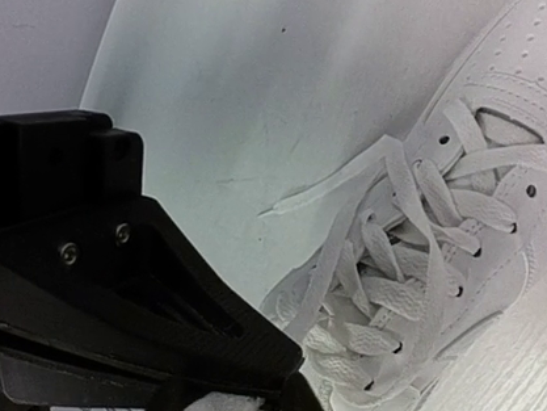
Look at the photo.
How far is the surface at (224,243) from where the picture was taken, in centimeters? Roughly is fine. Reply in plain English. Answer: Looking through the camera, the surface at (224,243) is about 34 centimeters away.
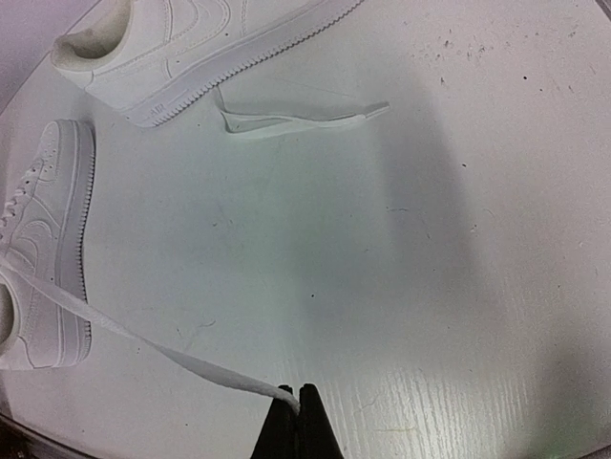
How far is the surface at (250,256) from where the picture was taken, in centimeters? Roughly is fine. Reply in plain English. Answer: Looking through the camera, the surface at (250,256) is about 23 centimeters away.
